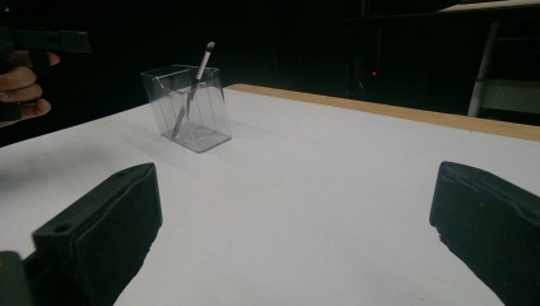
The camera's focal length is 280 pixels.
Measured point to point, the holder at (186, 109) and the point at (340, 236) are 24.6 cm apart.
Out of the point at (282, 168) and the point at (251, 237), closest to the camera is the point at (251, 237).
By my estimate, the holder at (186, 109) is 35.6 cm from the camera.
The point at (180, 93) sits 34.6 cm from the camera.
Relative to the camera, the point at (340, 236) sits at a depth of 21.8 cm.
Between the point at (247, 222) and the point at (317, 126), the one more in the foreground is the point at (247, 222).
distance from the point at (502, 24) to the point at (247, 222) is roughly 161.3 cm
